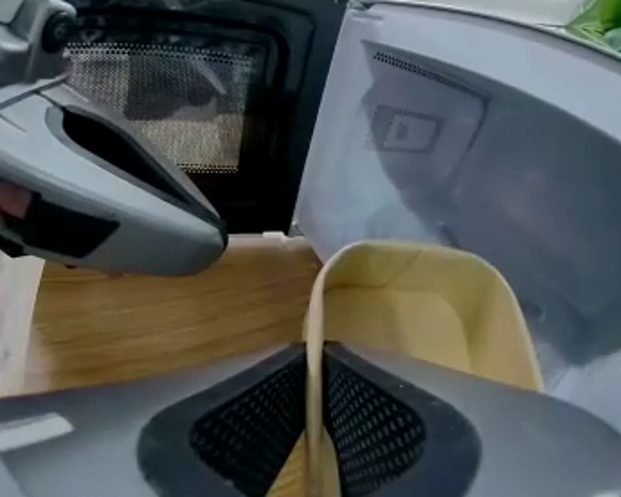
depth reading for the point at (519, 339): 5 inches
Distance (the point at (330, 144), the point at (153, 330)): 9 inches
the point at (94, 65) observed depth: 6 inches
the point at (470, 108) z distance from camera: 12 inches
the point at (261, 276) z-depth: 11 inches
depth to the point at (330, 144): 9 inches
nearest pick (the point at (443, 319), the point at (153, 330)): the point at (443, 319)
